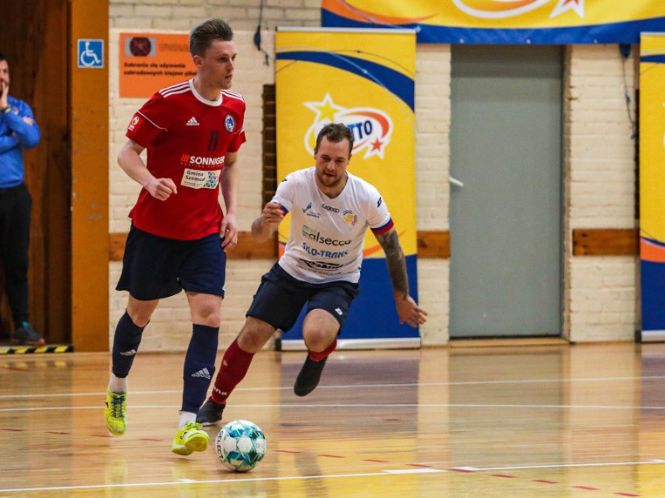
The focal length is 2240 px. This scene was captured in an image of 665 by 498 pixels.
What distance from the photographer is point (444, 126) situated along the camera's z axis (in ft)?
65.5

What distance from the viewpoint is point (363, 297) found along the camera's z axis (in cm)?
1945

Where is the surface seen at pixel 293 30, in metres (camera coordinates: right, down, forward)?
(-0.34, -1.87, 19.20)

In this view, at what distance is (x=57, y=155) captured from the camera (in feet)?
66.2

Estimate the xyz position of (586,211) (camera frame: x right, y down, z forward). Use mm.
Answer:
(2319, -346, 20446)

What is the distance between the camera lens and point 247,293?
63.4 feet

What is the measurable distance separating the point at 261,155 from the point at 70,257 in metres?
2.17

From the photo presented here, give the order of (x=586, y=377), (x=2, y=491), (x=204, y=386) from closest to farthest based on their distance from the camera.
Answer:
(x=2, y=491), (x=204, y=386), (x=586, y=377)

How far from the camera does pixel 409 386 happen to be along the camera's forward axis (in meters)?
15.0

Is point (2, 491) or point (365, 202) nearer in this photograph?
point (2, 491)

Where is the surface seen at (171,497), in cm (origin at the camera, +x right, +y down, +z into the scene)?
(-57, 88, 795)

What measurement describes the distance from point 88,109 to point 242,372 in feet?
25.3

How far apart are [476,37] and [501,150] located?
1200 mm

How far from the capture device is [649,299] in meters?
20.4

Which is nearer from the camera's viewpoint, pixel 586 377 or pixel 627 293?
pixel 586 377

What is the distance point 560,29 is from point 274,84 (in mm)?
2701

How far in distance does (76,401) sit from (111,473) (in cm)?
454

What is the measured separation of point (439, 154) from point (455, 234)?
2.79 ft

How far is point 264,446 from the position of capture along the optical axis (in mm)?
9155

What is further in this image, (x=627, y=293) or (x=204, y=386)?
(x=627, y=293)

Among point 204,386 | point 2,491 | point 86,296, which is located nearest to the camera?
point 2,491

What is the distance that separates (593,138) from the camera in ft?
67.1

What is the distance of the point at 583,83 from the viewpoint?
20.4m
